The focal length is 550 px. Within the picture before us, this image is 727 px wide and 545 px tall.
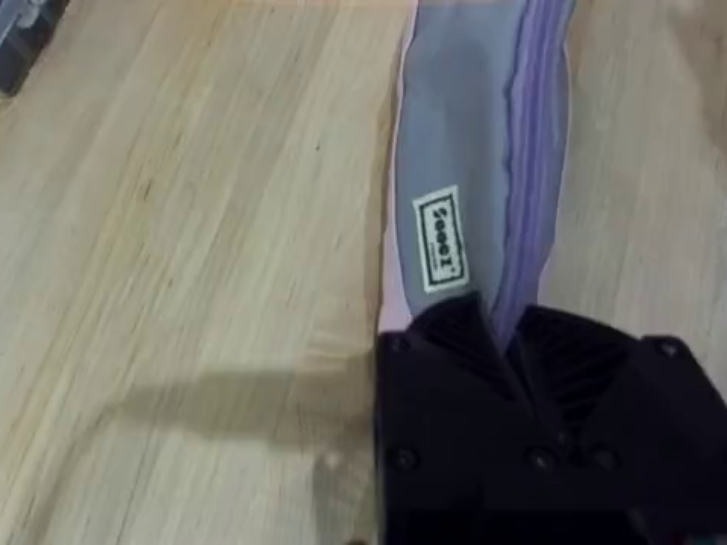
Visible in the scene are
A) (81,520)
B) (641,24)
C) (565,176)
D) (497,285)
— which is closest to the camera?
(497,285)

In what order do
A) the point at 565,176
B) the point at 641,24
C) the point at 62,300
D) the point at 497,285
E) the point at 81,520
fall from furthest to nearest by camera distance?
the point at 641,24 > the point at 565,176 > the point at 62,300 > the point at 81,520 > the point at 497,285

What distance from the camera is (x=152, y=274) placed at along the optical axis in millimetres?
265

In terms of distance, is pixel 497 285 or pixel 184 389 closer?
pixel 497 285

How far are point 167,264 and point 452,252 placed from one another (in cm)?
14.3

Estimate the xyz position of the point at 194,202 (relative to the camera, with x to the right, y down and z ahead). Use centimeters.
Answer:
(-8.4, -3.5, 27.6)

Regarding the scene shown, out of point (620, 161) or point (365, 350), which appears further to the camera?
point (620, 161)

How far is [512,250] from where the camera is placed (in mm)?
182

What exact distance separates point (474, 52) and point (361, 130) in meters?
0.098

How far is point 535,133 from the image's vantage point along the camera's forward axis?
0.187m

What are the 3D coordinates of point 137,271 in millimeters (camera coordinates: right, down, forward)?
(-109, 0, 265)

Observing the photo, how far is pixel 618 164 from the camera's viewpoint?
0.294 meters

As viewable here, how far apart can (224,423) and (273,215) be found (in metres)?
0.102

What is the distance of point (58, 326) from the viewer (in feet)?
0.840

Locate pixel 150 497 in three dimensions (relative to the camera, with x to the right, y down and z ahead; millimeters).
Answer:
(-92, 97, 238)

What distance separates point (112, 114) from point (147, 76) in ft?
0.091

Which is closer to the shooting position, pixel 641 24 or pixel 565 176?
pixel 565 176

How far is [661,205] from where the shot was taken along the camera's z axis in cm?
28.8

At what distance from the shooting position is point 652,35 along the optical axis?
12.50 inches

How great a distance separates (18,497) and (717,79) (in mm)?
410

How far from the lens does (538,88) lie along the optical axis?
7.44 inches

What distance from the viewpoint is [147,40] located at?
0.984 feet

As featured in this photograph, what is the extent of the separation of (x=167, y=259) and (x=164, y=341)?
40 millimetres
